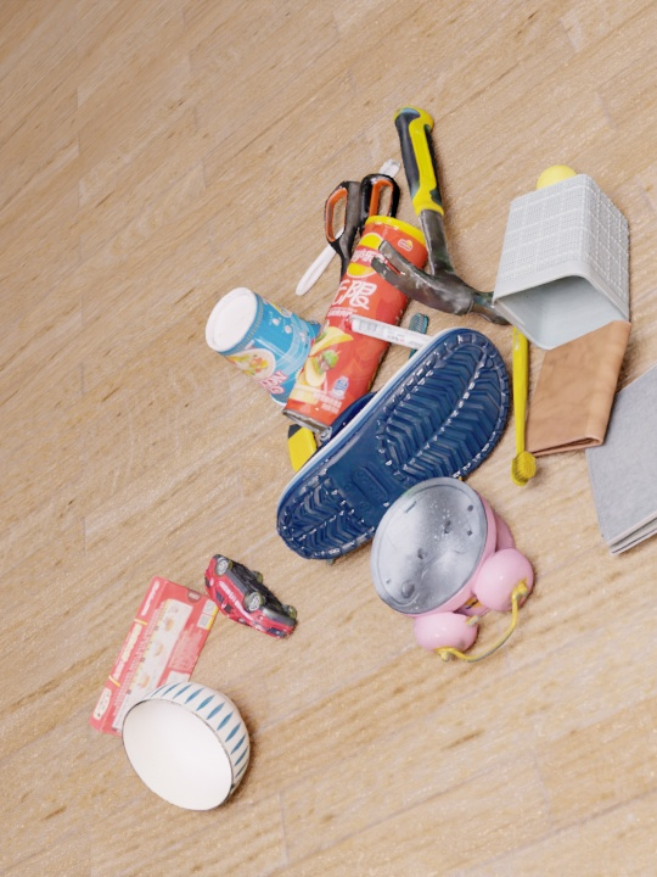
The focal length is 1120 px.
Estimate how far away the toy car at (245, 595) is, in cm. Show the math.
Opposite edges: (204, 573), (296, 625)
Actual span across the line of sight ≈ 10.0 cm
Span in the image = sqrt((296 - 204)^2 + (625 - 573)^2) = 106 px
Depth = focal length * actual span / span in the image = 1120 * 10.0 / 106 = 105.7 cm
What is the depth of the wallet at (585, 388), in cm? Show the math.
Opposite edges: (629, 323), (529, 451)
Actual span across the line of sight ≈ 13.1 cm
Span in the image = sqrt((629 - 529)^2 + (451 - 323)^2) = 162 px
Depth = focal length * actual span / span in the image = 1120 * 13.1 / 162 = 90.6 cm
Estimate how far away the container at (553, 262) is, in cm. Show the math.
Opposite edges: (564, 179), (563, 344)
Actual span across the line of sight ≈ 13.9 cm
Span in the image = sqrt((564 - 563)^2 + (344 - 179)^2) = 165 px
Depth = focal length * actual span / span in the image = 1120 * 13.9 / 165 = 94.4 cm
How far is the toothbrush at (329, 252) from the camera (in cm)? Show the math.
Opposite edges: (397, 159), (298, 296)
Actual span across the line of sight ≈ 18.3 cm
Span in the image = sqrt((397 - 298)^2 + (296 - 159)^2) = 169 px
Depth = focal length * actual span / span in the image = 1120 * 18.3 / 169 = 121.3 cm
